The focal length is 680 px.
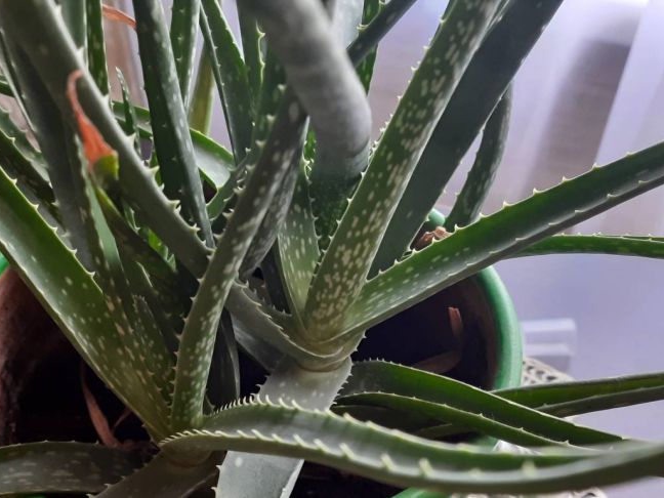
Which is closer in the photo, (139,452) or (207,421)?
(207,421)

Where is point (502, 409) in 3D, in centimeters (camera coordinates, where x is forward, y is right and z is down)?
(31, 8, 7)

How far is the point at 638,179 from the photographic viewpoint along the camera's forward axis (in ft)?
0.90

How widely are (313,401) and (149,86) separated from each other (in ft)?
0.56

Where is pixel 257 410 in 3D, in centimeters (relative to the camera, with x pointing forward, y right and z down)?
(26, -3, 6)

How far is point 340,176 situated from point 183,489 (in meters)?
0.17

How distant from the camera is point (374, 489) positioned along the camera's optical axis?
407 mm

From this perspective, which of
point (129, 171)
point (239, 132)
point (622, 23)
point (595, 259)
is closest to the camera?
point (129, 171)

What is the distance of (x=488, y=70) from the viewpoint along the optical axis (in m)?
0.30

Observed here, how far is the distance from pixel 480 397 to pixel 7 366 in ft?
0.96

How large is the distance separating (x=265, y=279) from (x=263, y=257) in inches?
1.7

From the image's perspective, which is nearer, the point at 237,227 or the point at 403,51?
the point at 237,227

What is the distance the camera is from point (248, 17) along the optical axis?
318 mm

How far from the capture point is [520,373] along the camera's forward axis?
38 cm

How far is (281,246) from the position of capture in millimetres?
353

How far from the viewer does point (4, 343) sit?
1.39 feet

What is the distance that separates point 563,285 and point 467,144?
0.55 metres

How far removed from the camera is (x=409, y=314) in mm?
479

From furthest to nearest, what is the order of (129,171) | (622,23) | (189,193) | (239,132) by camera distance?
1. (622,23)
2. (239,132)
3. (189,193)
4. (129,171)

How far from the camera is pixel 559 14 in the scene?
23.2 inches

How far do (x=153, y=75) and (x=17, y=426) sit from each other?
26cm

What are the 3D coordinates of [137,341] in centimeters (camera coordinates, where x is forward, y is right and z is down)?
(31, -9, 4)

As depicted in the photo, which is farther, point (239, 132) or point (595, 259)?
point (595, 259)
